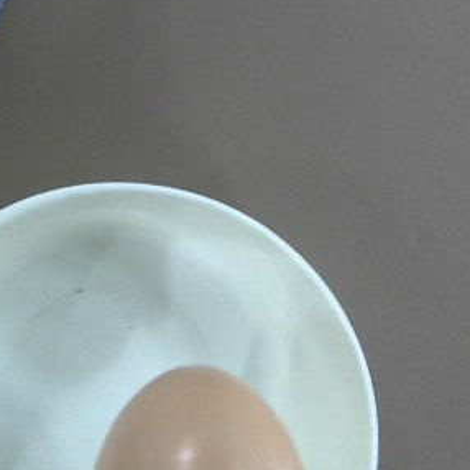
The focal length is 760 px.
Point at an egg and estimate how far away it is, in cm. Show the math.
Position in the image: (198, 444)
Edges: (105, 440), (291, 440)
Span in pixels = 291 - 105 = 186 px
Physical span ≈ 3.9 cm
Distance = focal length × physical span / span in pixels = 760 × 3.9 / 186 = 15.9 cm
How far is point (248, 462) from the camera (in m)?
0.151
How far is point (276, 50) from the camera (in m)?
0.231
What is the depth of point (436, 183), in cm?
23.4
